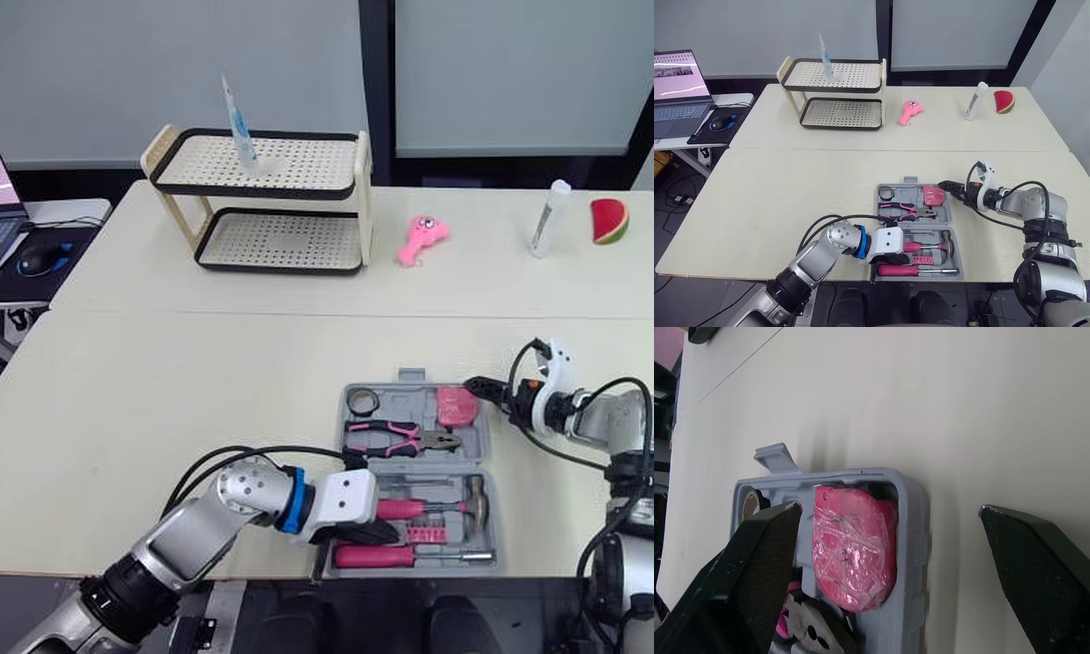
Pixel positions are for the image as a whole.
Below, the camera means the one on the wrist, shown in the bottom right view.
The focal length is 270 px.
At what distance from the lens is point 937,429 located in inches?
4.50

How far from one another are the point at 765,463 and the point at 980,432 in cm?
12.8

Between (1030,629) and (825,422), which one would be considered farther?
(825,422)

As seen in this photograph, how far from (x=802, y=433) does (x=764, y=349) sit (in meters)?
0.128

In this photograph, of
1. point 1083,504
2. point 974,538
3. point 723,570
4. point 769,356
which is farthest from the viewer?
point 769,356

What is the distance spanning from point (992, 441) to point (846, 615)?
11.1 centimetres

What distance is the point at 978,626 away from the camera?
0.316ft

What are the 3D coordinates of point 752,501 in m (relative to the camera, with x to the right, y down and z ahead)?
(-0.094, 0.006, 0.214)

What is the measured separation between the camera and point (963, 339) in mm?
110

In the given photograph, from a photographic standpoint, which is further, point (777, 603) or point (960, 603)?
point (960, 603)

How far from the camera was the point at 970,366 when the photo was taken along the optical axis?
106 millimetres

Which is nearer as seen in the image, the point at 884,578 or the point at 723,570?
the point at 723,570

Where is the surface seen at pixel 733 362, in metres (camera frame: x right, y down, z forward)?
(-0.162, -0.157, 0.313)

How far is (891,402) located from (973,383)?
42 millimetres

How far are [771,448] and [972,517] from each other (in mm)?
117

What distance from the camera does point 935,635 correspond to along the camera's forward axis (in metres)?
0.108

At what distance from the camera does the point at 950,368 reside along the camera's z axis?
0.113m

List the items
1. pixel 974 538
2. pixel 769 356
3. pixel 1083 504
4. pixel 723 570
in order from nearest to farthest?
pixel 723 570 < pixel 1083 504 < pixel 974 538 < pixel 769 356

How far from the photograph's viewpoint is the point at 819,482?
14.4cm

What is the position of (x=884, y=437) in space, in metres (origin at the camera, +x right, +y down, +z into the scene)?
(0.007, -0.029, 0.136)

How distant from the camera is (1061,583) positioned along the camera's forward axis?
6.1cm

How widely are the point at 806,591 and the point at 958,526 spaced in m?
0.101

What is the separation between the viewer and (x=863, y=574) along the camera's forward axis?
11.1 centimetres
